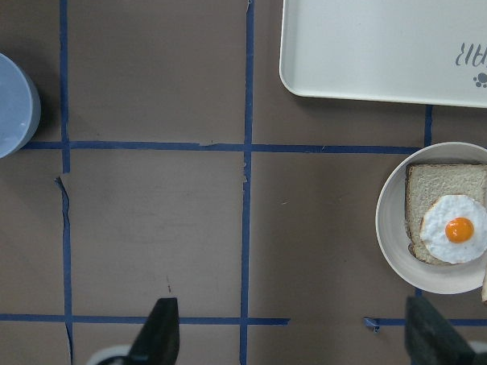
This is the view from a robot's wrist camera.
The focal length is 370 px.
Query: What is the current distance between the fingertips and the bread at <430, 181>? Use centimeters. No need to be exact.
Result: Approximately 38 cm.
